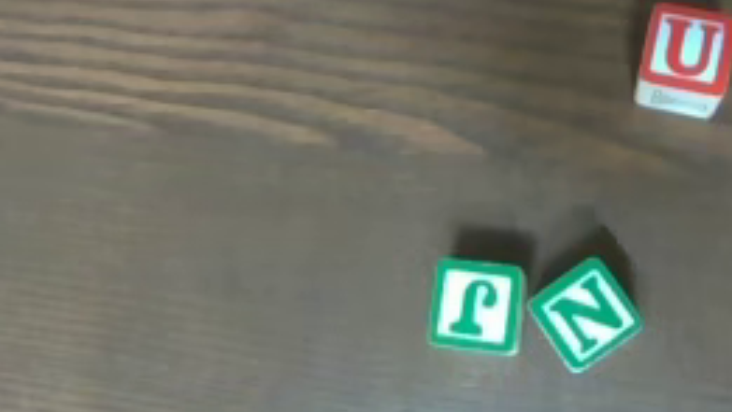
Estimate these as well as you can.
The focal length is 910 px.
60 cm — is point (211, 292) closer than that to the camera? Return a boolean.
True
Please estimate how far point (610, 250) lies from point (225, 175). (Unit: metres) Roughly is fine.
approx 0.16 m
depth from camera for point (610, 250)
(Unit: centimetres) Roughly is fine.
34 cm, roughly.
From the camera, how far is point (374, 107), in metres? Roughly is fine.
I'd estimate 0.37 m.
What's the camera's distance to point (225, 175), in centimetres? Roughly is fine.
Looks like 38 cm.
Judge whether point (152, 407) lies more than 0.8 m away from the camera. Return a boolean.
False
